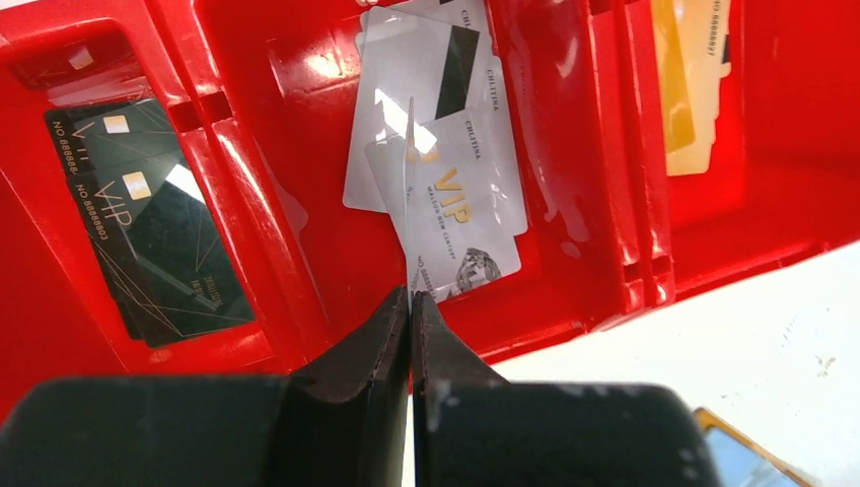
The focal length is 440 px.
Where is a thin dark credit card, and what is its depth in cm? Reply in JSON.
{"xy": [174, 286], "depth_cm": 20.6}
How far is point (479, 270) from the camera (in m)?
0.225
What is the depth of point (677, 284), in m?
0.204
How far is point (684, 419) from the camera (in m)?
0.031
